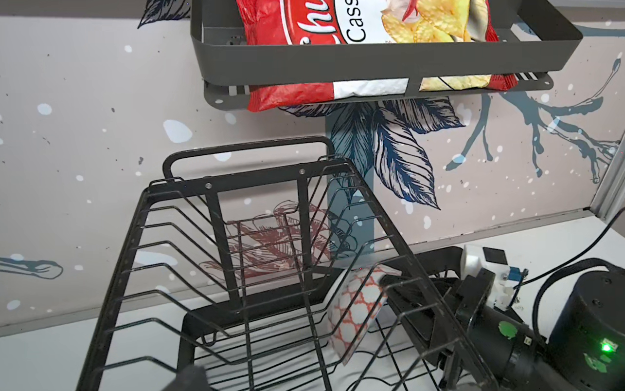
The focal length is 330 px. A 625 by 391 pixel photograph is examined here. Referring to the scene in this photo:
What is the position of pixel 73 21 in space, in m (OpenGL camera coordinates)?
(-0.251, 0.175, -0.397)

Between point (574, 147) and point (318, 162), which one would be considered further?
point (574, 147)

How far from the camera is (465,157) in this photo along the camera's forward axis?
0.577 meters

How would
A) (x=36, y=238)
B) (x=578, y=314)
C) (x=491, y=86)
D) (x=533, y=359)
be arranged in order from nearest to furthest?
(x=578, y=314) < (x=533, y=359) < (x=491, y=86) < (x=36, y=238)

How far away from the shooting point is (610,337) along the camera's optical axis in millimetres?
175

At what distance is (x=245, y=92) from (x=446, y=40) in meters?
0.202

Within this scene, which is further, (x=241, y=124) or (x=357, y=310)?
(x=241, y=124)

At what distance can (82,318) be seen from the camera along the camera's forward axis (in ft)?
1.784

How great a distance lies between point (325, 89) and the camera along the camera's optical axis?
12.09 inches

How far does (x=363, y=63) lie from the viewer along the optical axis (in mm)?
293

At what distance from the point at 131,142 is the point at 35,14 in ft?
0.484

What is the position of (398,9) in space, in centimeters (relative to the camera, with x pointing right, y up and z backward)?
(8.7, 17.3, -31.5)

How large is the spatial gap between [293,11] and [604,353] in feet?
1.121

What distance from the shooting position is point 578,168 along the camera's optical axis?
63.1 cm

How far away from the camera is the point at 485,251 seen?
0.351 metres

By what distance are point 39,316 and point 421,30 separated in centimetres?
65.9

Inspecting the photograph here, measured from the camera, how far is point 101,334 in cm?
21.3

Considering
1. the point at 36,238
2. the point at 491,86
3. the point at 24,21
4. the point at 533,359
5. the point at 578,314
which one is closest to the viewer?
the point at 578,314

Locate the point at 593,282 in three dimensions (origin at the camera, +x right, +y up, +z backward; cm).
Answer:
(19.5, -5.6, -20.0)

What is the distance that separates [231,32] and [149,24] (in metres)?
0.107

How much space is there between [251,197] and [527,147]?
526 mm

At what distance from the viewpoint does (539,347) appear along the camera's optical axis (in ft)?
0.787

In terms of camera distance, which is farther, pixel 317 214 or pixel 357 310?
pixel 317 214
